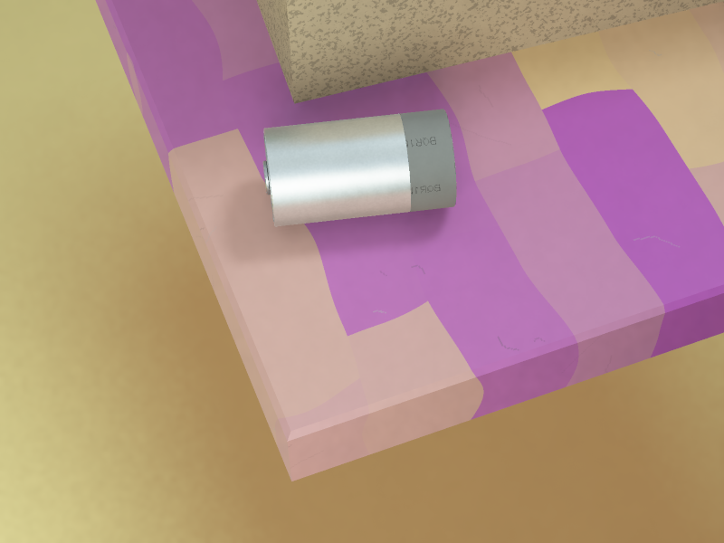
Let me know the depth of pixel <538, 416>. ~1.437 m
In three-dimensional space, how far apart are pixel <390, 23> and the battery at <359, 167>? ~0.064 m
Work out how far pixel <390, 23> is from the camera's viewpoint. ~0.608 m
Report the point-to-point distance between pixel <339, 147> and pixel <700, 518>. ~0.885 m
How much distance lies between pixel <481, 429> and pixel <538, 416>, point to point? ~0.049 m
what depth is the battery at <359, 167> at ~0.571 m
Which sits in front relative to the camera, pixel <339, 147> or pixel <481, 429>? Pixel <339, 147>
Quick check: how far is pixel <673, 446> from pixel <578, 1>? ~0.843 m
